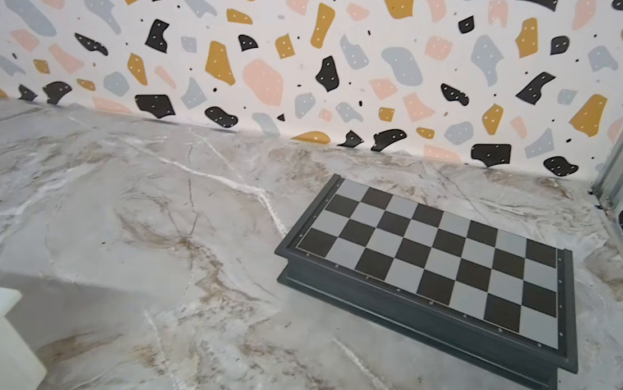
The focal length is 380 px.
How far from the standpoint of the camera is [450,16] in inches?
17.27

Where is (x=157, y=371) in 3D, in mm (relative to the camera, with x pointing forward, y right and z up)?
(292, -111, -123)

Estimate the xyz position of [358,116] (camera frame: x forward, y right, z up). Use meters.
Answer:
(0.535, 0.070, 0.103)

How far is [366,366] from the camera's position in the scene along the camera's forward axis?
0.943 ft

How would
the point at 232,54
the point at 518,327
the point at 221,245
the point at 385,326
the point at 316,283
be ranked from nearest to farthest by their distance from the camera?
the point at 518,327 → the point at 385,326 → the point at 316,283 → the point at 221,245 → the point at 232,54

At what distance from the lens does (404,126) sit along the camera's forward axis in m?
0.525

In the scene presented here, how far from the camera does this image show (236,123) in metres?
0.588

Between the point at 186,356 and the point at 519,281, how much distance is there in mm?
277

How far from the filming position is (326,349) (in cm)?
30.0

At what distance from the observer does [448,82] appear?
479 mm

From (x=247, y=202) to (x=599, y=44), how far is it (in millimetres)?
444

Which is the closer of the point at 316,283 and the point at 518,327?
the point at 518,327

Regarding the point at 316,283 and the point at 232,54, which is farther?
the point at 232,54

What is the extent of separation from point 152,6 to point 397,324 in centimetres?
47.2

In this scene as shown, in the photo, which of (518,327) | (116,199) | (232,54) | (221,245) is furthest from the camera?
(232,54)

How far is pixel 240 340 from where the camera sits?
309 mm

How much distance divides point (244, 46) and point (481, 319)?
426 mm

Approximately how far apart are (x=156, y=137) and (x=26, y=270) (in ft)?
0.731

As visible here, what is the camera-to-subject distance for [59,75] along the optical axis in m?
0.612

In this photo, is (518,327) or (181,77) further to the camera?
(181,77)

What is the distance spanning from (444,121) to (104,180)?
0.425m

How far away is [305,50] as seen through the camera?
0.505 meters

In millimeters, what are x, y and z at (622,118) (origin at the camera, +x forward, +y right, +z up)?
(444, 404, 93)
